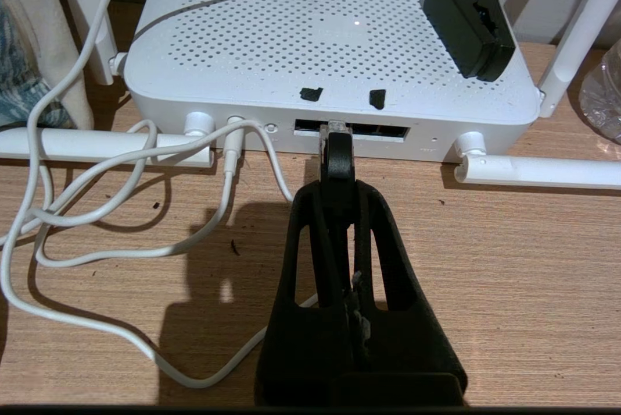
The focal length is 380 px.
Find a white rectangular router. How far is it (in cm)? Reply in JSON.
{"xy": [227, 55], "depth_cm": 17.7}
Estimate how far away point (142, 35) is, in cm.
18.0
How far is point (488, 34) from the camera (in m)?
0.169
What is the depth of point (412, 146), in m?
0.191
